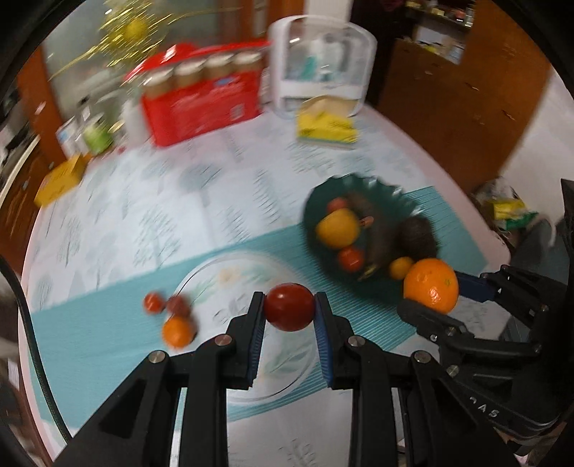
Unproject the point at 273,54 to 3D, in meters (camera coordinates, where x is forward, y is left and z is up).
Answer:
(0.383, 0.029, 0.451)

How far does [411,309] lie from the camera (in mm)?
121

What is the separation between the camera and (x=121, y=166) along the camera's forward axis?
401 millimetres

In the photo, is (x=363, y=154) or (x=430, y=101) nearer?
(x=363, y=154)

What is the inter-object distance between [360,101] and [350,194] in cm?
37.7

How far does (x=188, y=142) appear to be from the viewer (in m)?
0.45

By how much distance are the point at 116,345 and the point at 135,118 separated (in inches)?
20.02

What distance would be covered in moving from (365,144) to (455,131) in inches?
57.65

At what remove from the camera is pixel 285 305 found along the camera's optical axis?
109 millimetres

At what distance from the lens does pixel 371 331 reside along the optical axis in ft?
0.85

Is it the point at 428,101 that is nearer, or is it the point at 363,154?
the point at 363,154

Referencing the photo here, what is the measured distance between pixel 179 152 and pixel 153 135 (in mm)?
86

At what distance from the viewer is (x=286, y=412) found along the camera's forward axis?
0.665 ft

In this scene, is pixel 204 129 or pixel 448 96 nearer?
pixel 204 129

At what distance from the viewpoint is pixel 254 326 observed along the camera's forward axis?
8.9cm

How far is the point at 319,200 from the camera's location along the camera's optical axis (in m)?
0.34

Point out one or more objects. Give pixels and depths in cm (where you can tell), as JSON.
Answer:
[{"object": "clear plastic container", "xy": [323, 64]}, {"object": "clear glass plate", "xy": [215, 272]}, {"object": "small tomato", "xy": [154, 303], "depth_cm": 23.9}, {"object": "teal mat", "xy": [107, 323], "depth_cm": 22.9}, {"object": "bowl", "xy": [394, 200], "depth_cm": 36.4}, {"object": "small orange", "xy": [177, 331], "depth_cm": 21.4}]

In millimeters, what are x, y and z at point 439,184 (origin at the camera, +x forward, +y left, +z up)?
(437, -380, 147)
